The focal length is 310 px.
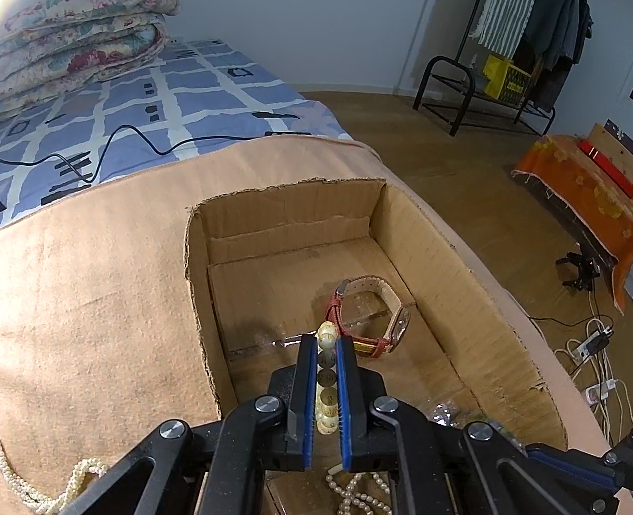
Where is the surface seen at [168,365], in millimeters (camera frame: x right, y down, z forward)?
(-100, 72, 180)

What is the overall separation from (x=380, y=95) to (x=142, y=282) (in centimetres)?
183.5

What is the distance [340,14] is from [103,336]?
1675mm

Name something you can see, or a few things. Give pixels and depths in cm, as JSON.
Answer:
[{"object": "tan cloth", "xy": [75, 275], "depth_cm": 20.5}]

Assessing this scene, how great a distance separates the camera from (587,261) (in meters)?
0.75

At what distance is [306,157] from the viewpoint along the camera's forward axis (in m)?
0.36

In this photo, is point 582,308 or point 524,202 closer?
point 582,308

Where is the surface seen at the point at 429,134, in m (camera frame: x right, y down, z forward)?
(0.562, -0.617, 1.371)

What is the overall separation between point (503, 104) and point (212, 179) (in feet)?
6.63

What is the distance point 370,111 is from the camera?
142.4cm

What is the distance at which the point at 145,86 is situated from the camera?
0.54 m

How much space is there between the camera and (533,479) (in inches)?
1.61

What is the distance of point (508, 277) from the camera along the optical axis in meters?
0.78

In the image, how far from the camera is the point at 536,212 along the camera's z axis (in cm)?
108.9

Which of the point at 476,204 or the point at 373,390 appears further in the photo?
the point at 476,204

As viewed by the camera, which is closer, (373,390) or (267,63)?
(373,390)

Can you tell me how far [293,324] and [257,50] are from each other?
1.44 m

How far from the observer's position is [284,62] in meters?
1.31
